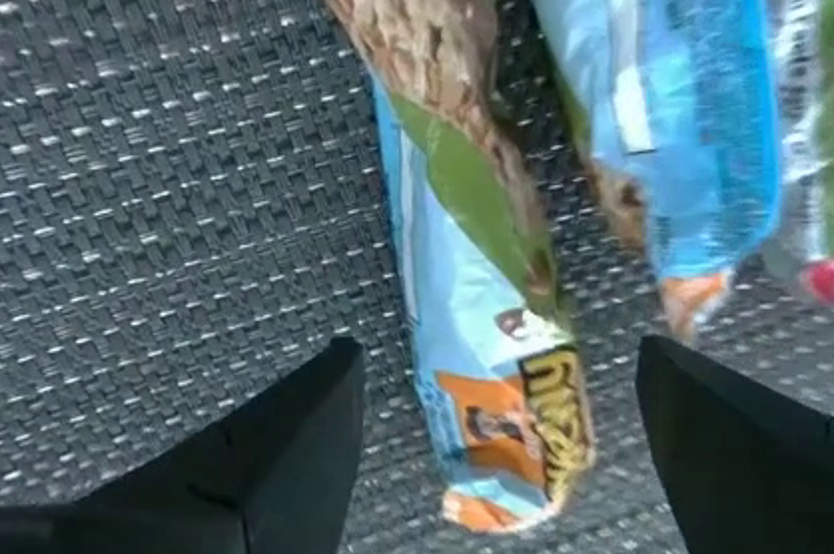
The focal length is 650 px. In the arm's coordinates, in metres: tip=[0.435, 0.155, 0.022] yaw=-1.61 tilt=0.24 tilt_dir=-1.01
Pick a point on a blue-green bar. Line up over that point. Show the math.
Blue-green bar: pixel (469, 266)
Going straight down, the gripper lands at: (512, 364)
Offset right in the picture ≈ -0.008 m
Offset up in the picture ≈ 0.018 m
Picture right, in the arm's axes = (cos(yaw), sin(yaw)) = (cos(-1.61), sin(-1.61)) = (-0.039, -0.999)
Picture up, in the arm's axes = (-sin(yaw), cos(yaw)) = (0.999, -0.039)
Move = offset right × picture right + offset up × picture up = -0.008 × (-0.039, -0.999) + 0.018 × (0.999, -0.039) = (0.018, 0.007) m
Target = tip + move = (0.435, 0.155) + (0.018, 0.007) = (0.453, 0.162) m
Length of the move = √(0.018² + 0.007²) = 0.019 m
Lined up before the move (within 0.02 m)? 0.019 < 0.02, so yes
